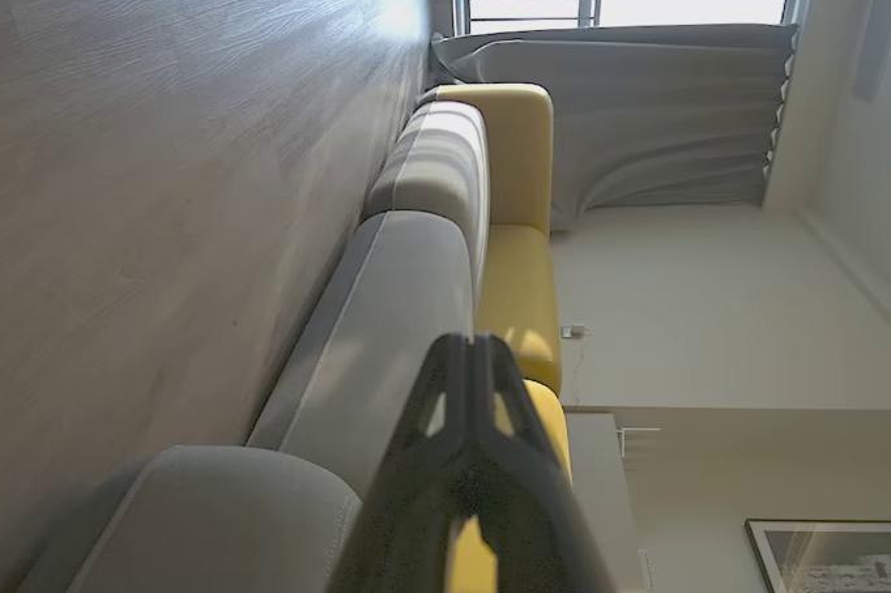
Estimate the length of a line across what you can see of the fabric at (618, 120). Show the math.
Actual span: about 101.7 cm
Edge pixels: (614, 28), (623, 205)
Apparent span = sqrt((623 - 614)^2 + (205 - 28)^2) = 177 px
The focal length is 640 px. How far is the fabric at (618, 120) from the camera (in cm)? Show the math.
Depth = focal length * actual span / apparent span = 640 * 101.7 / 177 = 367.7 cm
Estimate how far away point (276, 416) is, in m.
1.112
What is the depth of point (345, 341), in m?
1.250
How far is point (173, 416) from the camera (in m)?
0.911
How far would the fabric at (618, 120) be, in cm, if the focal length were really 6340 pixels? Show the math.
Depth = focal length * actual span / apparent span = 6340 * 101.7 / 177 = 3642.8 cm
